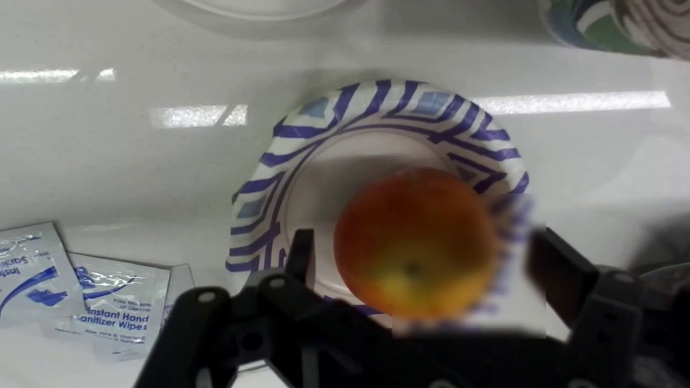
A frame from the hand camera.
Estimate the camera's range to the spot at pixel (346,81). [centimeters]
19.2 cm.

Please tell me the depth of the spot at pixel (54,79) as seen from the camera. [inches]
6.7 in.

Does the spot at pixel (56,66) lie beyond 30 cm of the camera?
No.

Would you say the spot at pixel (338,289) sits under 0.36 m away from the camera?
Yes.

